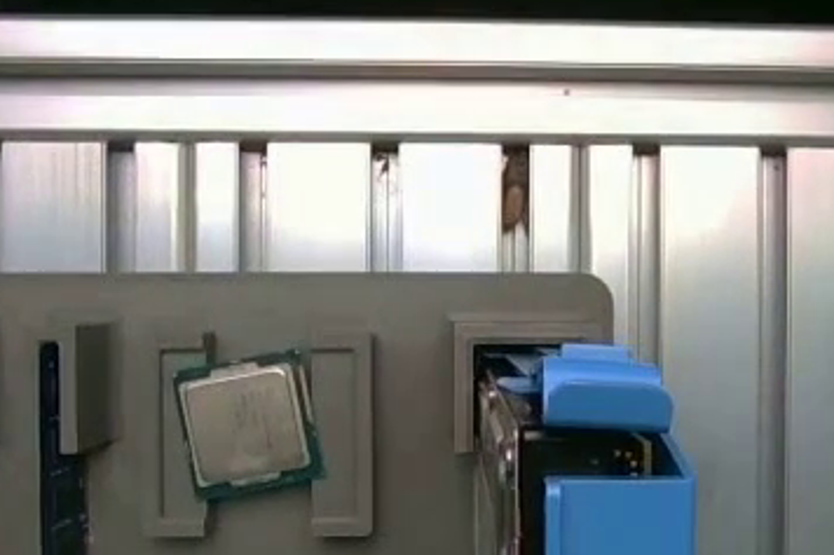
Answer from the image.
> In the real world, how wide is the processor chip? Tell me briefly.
The processor chip is roughly 36 mm across.
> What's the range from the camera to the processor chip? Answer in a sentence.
From the look of it, the processor chip is 261 mm from the camera.
